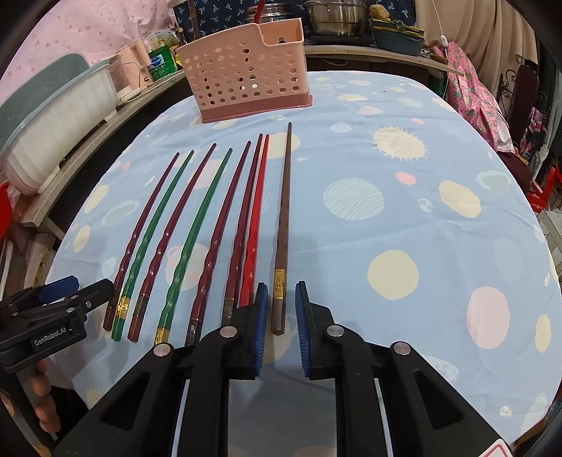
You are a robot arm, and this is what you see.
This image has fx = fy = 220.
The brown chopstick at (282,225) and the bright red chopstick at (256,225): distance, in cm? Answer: 2.0 centimetres
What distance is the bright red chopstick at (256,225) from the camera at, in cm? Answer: 16.4 centimetres
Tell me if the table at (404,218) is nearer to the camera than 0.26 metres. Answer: Yes
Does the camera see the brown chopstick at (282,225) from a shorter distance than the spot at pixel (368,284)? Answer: No
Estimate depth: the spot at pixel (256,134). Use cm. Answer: 24.9 centimetres
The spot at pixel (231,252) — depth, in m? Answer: 0.156 metres
